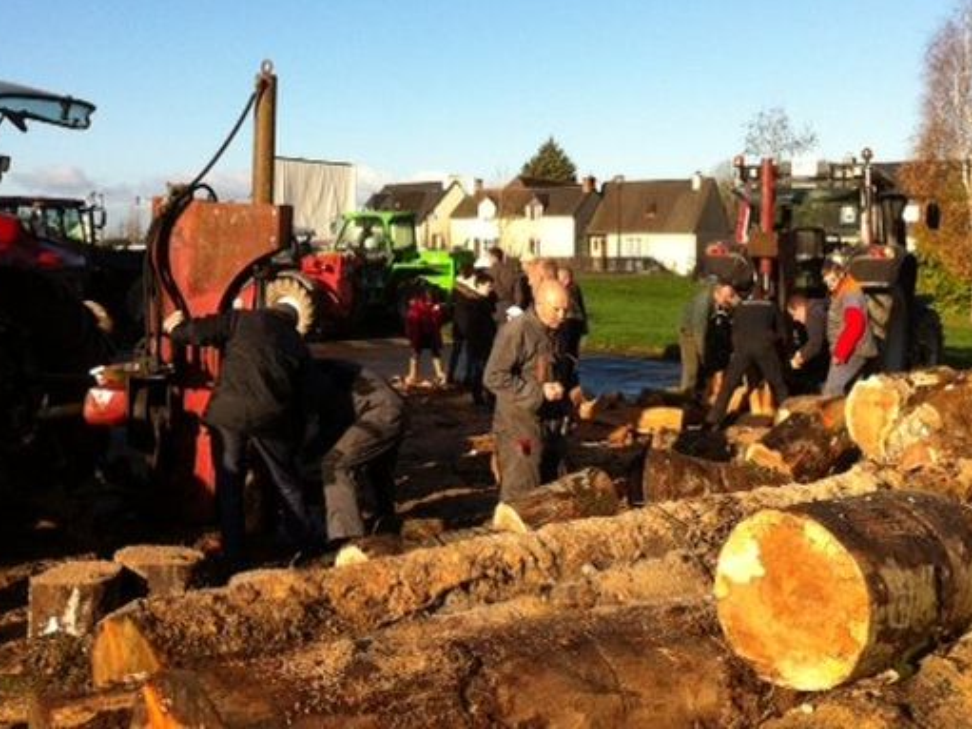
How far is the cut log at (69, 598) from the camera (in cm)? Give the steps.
Edge pixels: (30, 577), (118, 577)
True size ≈ 33.0 cm
Apparent size = 118 − 30 = 88 px
Focal length ≈ 1380 px
Distance = focal length × true size ÷ apparent size = 1380 × 33.0 ÷ 88 = 517.5 cm
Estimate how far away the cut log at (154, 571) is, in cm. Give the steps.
Edge pixels: (112, 558), (203, 561)
True size ≈ 36.5 cm
Apparent size = √((203 − 112)² + (561 − 558)²) = 91 px
Distance = focal length × true size ÷ apparent size = 1380 × 36.5 ÷ 91 = 553.5 cm
